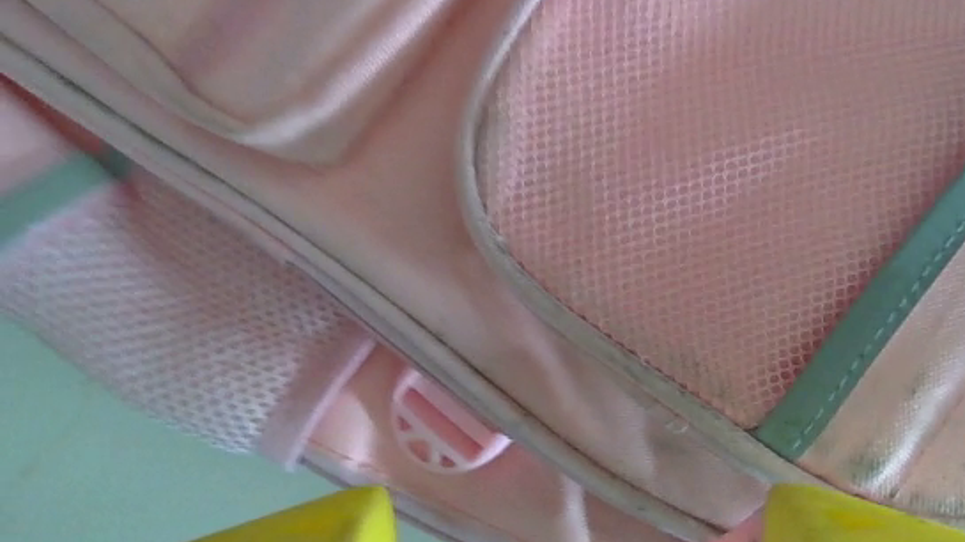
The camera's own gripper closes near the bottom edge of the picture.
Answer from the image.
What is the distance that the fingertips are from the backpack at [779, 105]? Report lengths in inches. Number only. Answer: 3.4
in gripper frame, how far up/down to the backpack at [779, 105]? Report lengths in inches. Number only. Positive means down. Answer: -1.5
